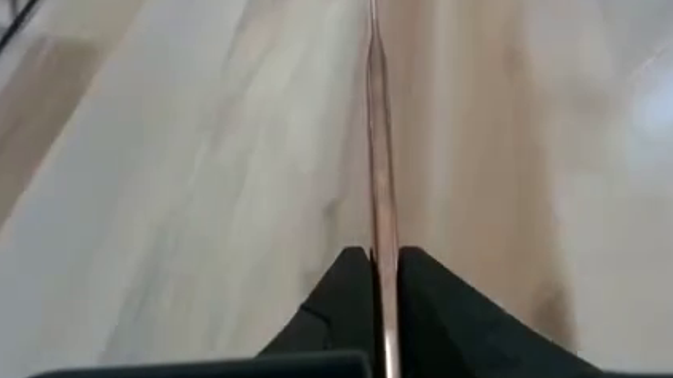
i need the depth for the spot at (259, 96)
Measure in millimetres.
199 millimetres
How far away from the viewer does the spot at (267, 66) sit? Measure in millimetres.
210 millimetres
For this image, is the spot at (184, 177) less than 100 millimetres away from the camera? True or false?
false
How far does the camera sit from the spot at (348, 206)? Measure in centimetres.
17.2 centimetres
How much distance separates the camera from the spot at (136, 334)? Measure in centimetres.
14.0 centimetres
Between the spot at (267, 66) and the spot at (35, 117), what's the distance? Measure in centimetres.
8.6 centimetres
